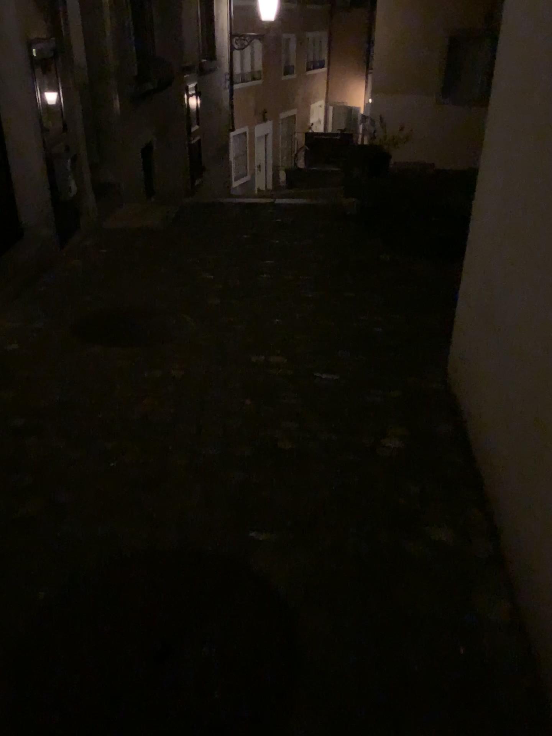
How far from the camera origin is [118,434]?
245 centimetres

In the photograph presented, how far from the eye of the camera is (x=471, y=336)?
2.41 m

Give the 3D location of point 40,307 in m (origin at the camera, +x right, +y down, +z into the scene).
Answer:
(-1.46, -0.33, 3.78)

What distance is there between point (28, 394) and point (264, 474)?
120 cm

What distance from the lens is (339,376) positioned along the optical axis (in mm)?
3020

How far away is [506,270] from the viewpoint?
1.97 m

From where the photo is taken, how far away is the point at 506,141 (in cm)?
203

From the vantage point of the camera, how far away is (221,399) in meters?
2.76

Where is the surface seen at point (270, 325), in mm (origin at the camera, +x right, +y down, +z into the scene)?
(-28, -212, 3668)

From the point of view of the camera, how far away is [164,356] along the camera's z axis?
10.4 feet

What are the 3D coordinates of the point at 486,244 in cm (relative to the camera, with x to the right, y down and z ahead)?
(78, -43, 224)

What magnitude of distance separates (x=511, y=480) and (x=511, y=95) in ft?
4.05

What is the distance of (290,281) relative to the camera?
4.55m

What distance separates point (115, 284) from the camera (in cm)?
433
